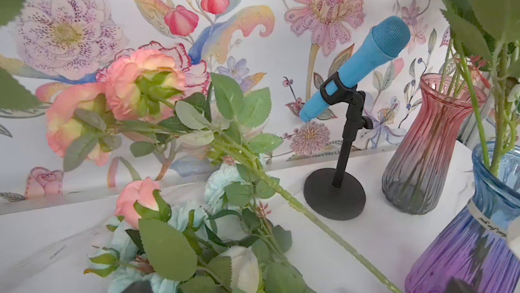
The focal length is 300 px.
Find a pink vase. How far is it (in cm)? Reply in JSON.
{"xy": [414, 175], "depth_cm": 50.4}
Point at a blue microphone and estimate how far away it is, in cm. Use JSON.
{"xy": [388, 38], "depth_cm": 37.4}
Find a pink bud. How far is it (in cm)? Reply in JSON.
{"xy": [216, 3], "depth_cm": 42.7}
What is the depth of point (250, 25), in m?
0.461
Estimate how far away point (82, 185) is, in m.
0.480
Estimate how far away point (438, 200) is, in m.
0.576
